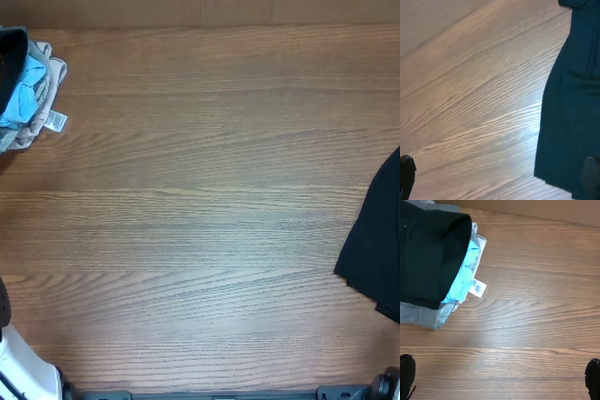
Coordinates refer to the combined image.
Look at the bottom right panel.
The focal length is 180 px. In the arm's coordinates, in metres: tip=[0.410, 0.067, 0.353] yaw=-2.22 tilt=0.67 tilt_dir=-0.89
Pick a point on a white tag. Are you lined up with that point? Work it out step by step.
White tag: pixel (476, 287)
Where the gripper would land if lowered vertically: (472, 342)
Error right in the picture ≈ 0.005 m
Error up in the picture ≈ 0.136 m
Picture right, in the arm's axes = (cos(yaw), sin(yaw)) = (cos(-2.22), sin(-2.22)) = (-0.605, -0.797)
Picture up, in the arm's axes = (-sin(yaw), cos(yaw)) = (0.797, -0.605)
Move = error right * picture right + error up * picture up = 0.005 * (-0.605, -0.797) + 0.136 * (0.797, -0.605) = (0.105, -0.086) m
New position = tip + move = (0.410, 0.067) + (0.105, -0.086) = (0.515, -0.019) m
Distance to move = sqrt(0.105^2 + (-0.086)^2) = 0.136 m
Lined up (within 0.02 m)? 0.136 >= 0.02, so no
